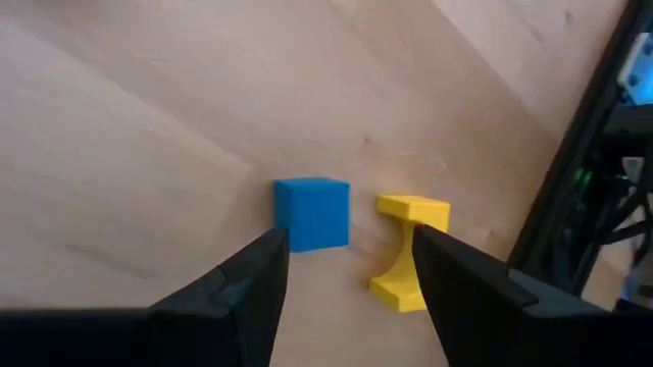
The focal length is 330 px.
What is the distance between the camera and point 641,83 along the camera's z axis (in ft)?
0.796

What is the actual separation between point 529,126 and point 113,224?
277 mm

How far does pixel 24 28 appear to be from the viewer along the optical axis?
0.124 meters

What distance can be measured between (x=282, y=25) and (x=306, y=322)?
0.163 meters

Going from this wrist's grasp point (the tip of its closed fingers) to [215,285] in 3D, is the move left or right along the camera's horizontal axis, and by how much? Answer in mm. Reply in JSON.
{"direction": "left", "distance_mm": 32}

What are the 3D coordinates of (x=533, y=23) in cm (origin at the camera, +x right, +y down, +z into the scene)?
(15.2, -11.7, 23.9)

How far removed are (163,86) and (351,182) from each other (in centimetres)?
10.7

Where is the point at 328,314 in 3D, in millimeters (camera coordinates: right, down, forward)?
(2, 78, 198)

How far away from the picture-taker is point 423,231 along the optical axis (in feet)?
0.345

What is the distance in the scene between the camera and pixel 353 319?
20.6 centimetres

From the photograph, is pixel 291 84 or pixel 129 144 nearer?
pixel 129 144

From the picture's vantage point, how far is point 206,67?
15.2 centimetres

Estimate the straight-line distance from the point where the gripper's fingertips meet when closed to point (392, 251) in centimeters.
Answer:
10.9

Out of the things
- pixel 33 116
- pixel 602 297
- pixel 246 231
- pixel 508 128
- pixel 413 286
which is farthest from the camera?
pixel 602 297

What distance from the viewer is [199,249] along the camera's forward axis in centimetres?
16.1

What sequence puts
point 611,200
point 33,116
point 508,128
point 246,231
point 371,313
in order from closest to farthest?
point 33,116
point 246,231
point 371,313
point 508,128
point 611,200

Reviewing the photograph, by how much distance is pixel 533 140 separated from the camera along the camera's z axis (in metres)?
0.254

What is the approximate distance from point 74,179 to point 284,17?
120mm

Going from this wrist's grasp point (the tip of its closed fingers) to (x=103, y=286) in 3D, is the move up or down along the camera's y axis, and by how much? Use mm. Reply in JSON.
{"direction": "down", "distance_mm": 28}

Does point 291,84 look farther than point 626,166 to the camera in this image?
No

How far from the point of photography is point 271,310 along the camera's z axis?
0.267 feet

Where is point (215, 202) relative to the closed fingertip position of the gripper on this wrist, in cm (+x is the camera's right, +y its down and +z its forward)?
(-6.4, -1.0, 5.2)

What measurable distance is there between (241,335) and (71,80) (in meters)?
0.132

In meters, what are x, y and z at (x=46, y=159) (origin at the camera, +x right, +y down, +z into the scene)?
(-0.112, -0.010, 0.132)

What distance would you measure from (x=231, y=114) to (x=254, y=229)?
59 mm

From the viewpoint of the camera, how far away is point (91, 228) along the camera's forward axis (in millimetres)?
142

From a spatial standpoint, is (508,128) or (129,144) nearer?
(129,144)
